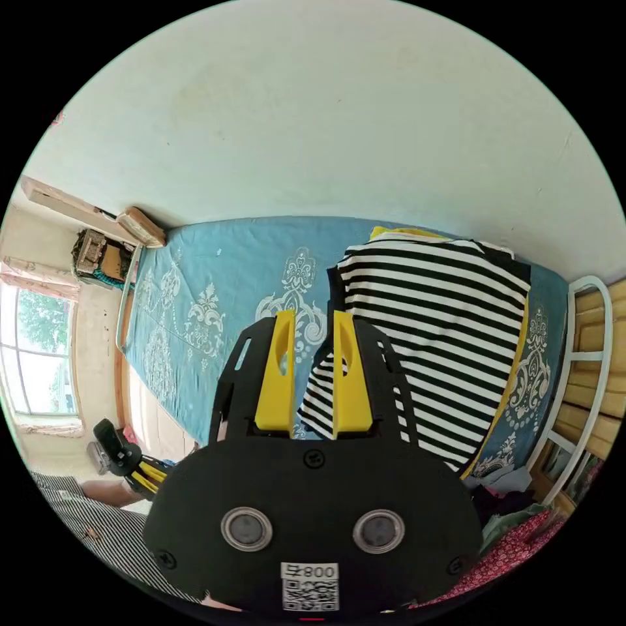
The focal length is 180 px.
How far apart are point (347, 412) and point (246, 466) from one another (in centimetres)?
4.1

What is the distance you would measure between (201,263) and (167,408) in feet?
2.038

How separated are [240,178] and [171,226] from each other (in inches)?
25.37

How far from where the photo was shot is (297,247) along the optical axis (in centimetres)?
45.1

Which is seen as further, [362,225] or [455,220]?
[362,225]

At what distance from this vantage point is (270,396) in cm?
6.8

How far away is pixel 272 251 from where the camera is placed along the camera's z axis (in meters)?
0.473

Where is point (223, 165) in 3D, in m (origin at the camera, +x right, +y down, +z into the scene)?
(-0.205, -0.340, 0.292)

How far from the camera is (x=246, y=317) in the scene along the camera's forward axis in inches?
18.71

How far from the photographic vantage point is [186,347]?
557 millimetres

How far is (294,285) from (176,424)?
28.89 inches

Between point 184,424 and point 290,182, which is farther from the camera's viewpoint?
point 184,424

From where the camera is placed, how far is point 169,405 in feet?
1.844

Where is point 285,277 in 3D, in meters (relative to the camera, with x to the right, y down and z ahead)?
(-0.073, -0.101, 0.449)

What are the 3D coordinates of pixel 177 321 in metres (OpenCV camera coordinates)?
(-0.535, 0.014, 0.593)

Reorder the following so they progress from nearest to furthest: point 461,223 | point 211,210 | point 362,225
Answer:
1. point 461,223
2. point 362,225
3. point 211,210

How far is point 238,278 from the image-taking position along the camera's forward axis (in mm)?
500

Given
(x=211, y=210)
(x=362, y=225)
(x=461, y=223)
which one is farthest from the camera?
(x=211, y=210)

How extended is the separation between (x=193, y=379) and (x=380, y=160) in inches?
30.14

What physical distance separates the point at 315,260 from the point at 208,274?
1.241ft

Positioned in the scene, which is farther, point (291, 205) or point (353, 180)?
point (291, 205)

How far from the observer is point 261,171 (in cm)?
31.2

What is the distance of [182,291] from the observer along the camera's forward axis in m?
0.600
